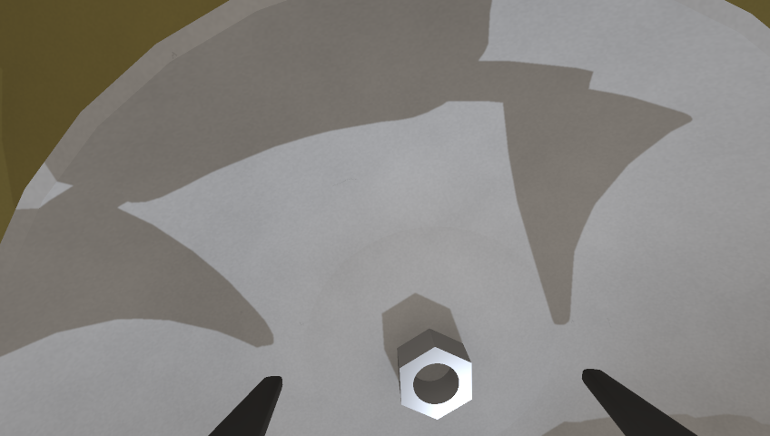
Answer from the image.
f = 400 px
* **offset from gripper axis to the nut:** right 0.3 centimetres / down 0.7 centimetres
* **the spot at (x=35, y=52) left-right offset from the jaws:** left 9.9 centimetres
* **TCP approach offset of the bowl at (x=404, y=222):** 1.0 centimetres
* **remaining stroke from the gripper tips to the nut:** 0.5 centimetres
